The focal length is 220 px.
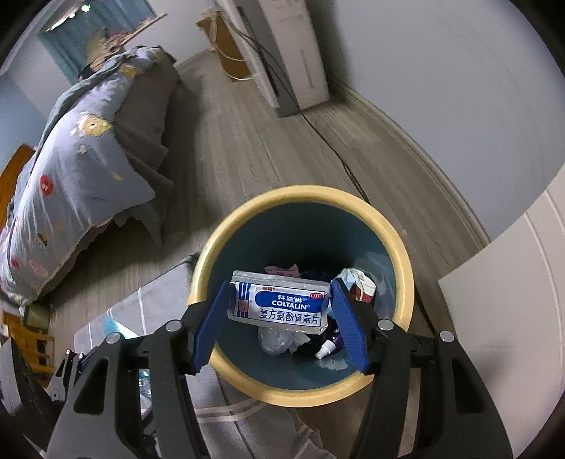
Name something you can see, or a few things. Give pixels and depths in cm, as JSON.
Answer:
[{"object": "glossy Coltalin sachet", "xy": [283, 299], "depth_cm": 11.2}]

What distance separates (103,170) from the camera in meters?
0.422

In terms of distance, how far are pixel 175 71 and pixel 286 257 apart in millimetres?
2063

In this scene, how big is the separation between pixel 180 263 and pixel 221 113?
90.9 centimetres

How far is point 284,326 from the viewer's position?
11.1 centimetres

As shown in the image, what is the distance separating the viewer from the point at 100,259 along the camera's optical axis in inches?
30.96

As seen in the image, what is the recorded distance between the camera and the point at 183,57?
1945 mm

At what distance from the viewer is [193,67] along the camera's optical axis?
1.777 metres

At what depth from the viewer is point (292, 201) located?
0.916 feet

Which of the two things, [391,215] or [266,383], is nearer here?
[266,383]

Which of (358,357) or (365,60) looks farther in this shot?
(365,60)

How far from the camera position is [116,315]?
32.5 centimetres

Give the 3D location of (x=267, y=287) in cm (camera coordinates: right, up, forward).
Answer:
(-0.7, -3.1, 11.4)

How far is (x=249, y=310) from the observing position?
113mm

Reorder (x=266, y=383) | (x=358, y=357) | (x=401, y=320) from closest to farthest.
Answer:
1. (x=358, y=357)
2. (x=401, y=320)
3. (x=266, y=383)

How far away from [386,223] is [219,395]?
11.66 inches

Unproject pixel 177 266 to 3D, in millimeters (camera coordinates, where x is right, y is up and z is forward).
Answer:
(-165, -57, 323)

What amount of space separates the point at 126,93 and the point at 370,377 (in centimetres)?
109.5
